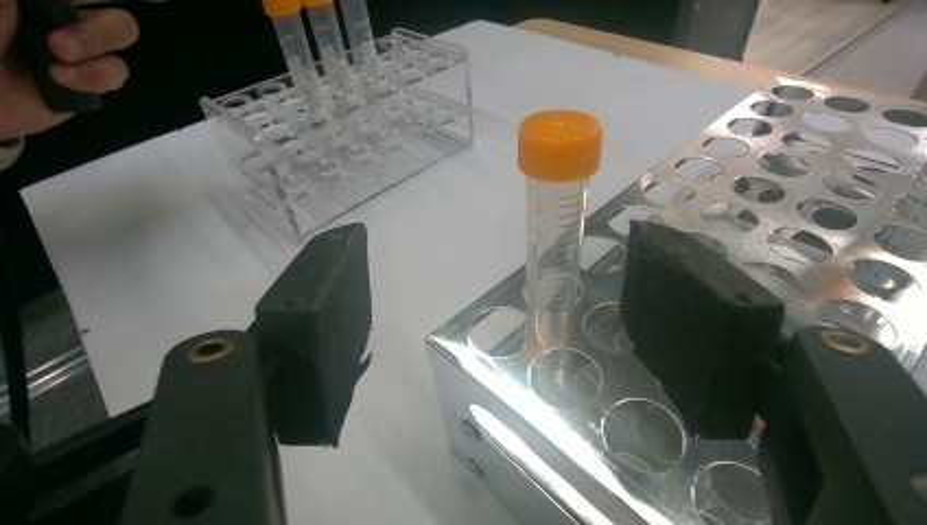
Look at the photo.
Input: With the gripper opened to 30mm, will the matt orange plastic cap @ (560, 132) fit between the fingers?
Output: Yes.
